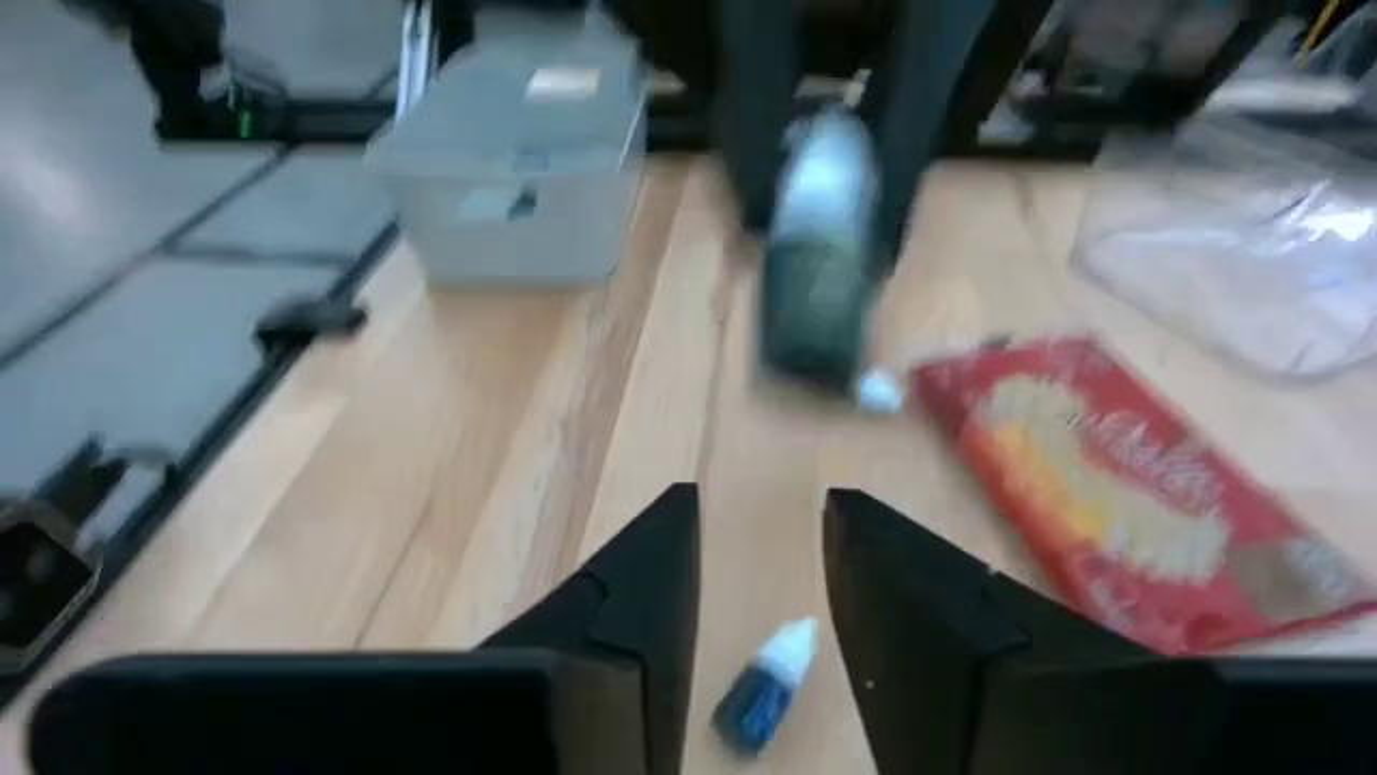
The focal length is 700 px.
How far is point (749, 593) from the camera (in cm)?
26.6
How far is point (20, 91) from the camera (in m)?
3.197
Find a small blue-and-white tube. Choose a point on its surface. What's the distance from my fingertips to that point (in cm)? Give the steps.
Where the fingertips would meet: pixel (758, 510), depth ≈ 10.9 cm
Small blue-and-white tube: pixel (764, 679), depth ≈ 22.4 cm
Forward = object depth - fingertip depth = 22.4 - 10.9 = 11.5 cm
Right of the fingertips ≈ 1.3 cm
Down from the fingertips ≈ 7.4 cm
Straight-line distance = √(forward² + right² + down²) = √(11.5² + 1.3² + 7.4²) = 13.7 cm
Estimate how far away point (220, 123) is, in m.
0.585
